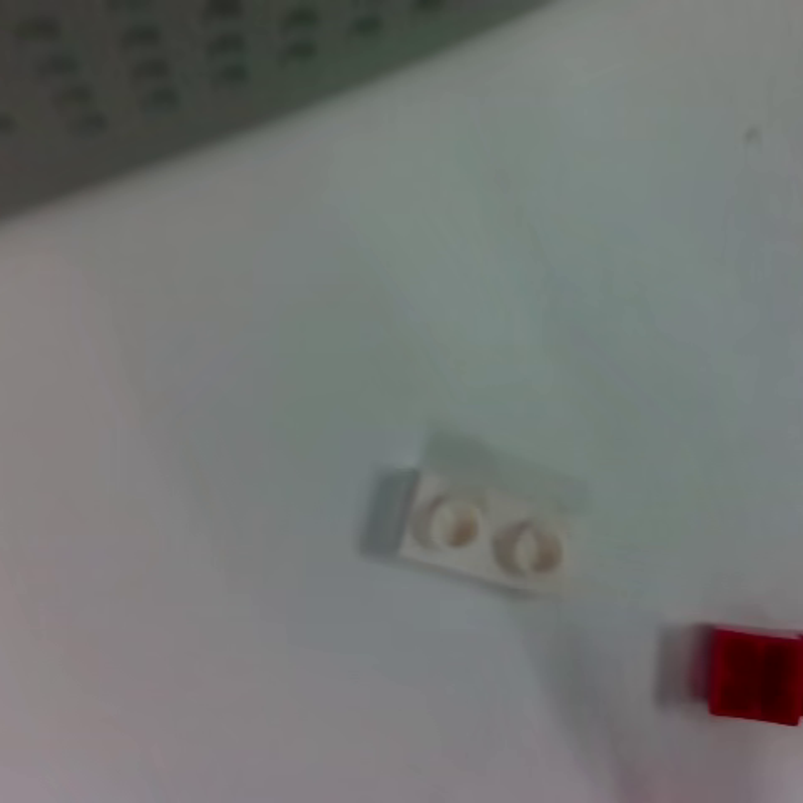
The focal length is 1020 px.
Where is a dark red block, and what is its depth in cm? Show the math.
Location: (755, 681)
Edge pixels: (712, 671), (800, 682)
Apparent size = sqrt((800 - 712)^2 + (682 - 671)^2) = 89 px
Actual size ≈ 1.6 cm
Depth = focal length * actual size / apparent size = 1020 * 1.6 / 89 = 18.3 cm
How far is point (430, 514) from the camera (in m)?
0.178
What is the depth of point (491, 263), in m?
0.191
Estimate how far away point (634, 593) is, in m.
0.194
